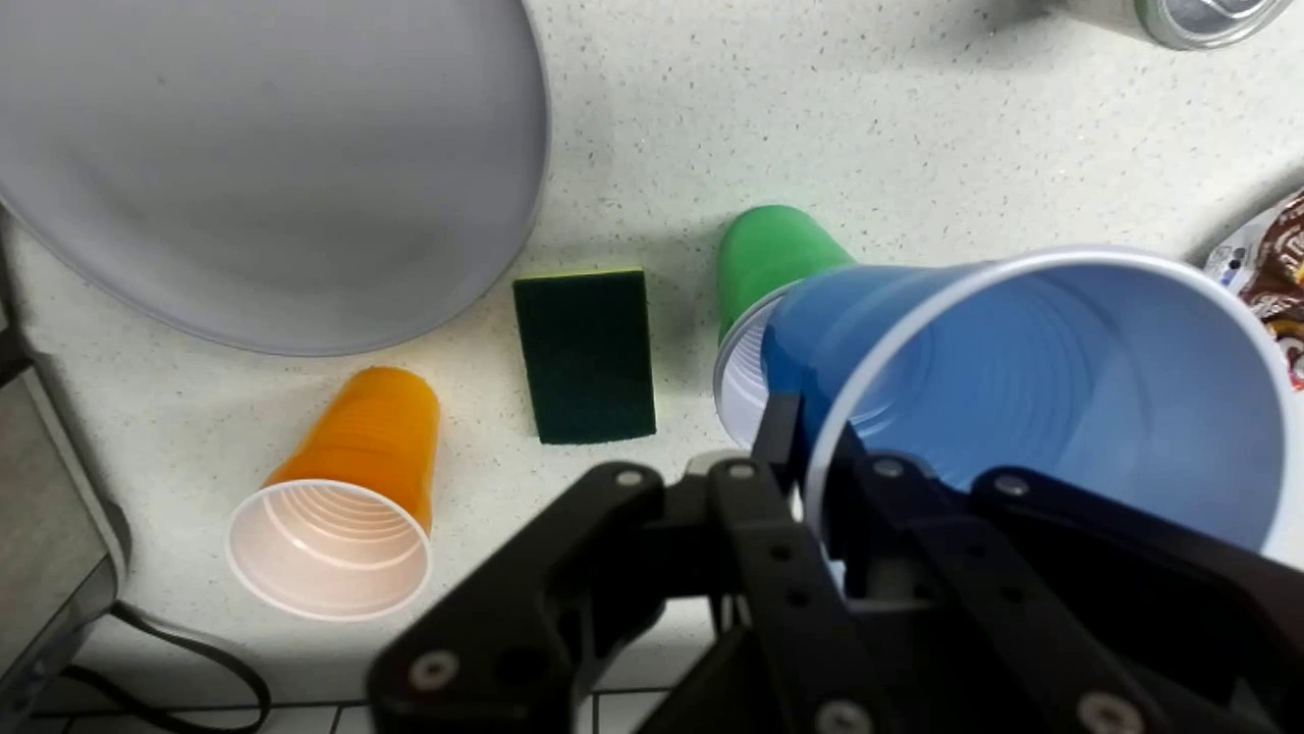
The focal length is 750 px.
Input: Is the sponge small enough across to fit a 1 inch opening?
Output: Nope.
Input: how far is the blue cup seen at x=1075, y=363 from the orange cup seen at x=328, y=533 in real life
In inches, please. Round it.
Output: 14 inches.
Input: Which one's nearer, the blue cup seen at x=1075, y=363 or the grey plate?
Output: The blue cup.
